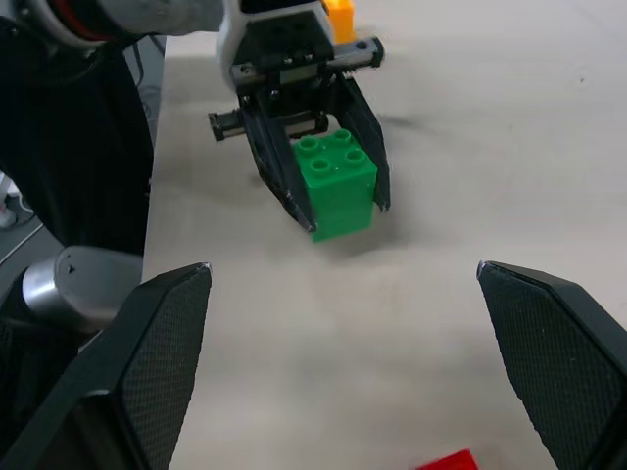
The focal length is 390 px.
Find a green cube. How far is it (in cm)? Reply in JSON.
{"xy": [338, 171], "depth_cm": 17.6}
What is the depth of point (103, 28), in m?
0.236
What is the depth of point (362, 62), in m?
0.206
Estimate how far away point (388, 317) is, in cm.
18.9
